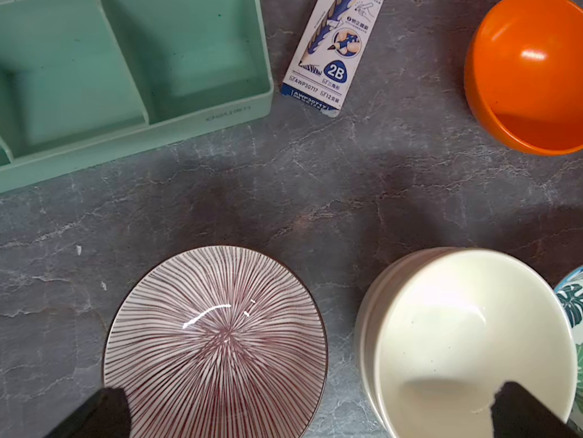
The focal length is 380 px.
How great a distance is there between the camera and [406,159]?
0.296m

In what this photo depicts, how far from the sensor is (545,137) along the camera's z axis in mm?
274

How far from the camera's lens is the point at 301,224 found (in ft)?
0.934

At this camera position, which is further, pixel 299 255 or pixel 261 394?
pixel 299 255

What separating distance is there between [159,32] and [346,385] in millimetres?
263

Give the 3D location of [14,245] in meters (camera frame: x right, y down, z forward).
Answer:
(-0.186, 0.015, 0.266)

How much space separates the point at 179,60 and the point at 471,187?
246 mm

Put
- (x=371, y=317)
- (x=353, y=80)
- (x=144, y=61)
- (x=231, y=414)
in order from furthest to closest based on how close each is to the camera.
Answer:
(x=353, y=80) > (x=144, y=61) > (x=231, y=414) > (x=371, y=317)

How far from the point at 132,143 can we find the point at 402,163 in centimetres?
19.9

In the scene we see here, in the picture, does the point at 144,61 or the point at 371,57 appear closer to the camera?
the point at 144,61

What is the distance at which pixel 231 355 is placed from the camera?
24.8 centimetres

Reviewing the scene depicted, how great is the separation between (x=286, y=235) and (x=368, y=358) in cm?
10.7

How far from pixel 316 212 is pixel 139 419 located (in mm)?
161

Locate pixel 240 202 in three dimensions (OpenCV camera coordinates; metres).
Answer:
(-0.037, -0.012, 0.282)

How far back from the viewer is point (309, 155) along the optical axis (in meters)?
0.288

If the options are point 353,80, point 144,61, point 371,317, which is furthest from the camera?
point 353,80

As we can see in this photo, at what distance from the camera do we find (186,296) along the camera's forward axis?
0.236 metres

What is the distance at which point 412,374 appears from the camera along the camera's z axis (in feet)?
0.822

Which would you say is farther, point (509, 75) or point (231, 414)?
point (509, 75)

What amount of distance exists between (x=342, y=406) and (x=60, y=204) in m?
0.238

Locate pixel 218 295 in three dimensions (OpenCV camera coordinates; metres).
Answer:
(-0.045, 0.044, 0.244)

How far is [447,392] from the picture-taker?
248mm

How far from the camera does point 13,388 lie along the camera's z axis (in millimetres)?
262
